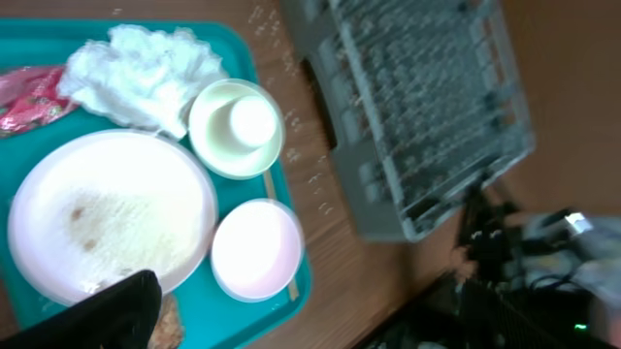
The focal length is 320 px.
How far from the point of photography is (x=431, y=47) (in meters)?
0.668

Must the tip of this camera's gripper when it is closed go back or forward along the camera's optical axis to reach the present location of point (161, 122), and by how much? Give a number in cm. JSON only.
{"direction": "forward", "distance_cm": 24.5}

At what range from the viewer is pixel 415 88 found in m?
0.625

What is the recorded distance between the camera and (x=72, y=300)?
30.1cm

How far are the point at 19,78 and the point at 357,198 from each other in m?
0.427

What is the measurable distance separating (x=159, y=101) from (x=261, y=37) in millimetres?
202

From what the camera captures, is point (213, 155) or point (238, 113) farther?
point (213, 155)

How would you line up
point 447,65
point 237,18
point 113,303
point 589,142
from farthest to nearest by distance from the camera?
point 589,142 > point 447,65 > point 237,18 > point 113,303

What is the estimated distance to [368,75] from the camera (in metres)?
0.556

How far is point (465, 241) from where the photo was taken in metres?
0.404

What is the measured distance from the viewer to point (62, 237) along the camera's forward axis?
308 millimetres

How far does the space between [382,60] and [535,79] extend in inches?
18.93

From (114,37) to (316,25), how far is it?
0.258 meters

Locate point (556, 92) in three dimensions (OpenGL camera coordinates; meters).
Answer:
(0.599, 0.202, -0.763)

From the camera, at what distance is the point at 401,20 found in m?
0.620

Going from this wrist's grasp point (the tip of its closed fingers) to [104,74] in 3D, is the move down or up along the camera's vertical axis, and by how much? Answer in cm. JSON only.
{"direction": "up", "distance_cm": 13.2}

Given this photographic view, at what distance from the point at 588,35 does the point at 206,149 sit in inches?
33.47

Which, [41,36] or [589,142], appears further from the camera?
[589,142]

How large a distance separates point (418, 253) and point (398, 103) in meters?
0.296

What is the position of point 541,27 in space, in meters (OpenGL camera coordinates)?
(0.548, 0.352, -0.742)

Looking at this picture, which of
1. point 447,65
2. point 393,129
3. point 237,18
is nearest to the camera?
point 237,18

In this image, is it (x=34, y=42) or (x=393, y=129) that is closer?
(x=34, y=42)

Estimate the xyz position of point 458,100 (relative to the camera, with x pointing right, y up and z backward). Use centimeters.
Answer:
(33.0, 16.9, -70.6)

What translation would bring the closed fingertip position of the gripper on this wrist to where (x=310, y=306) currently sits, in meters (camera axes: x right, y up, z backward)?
(-0.001, -0.164, -0.377)

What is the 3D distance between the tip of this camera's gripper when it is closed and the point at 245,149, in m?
0.280

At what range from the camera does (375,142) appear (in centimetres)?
44.5

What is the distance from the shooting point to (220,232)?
1.178 ft
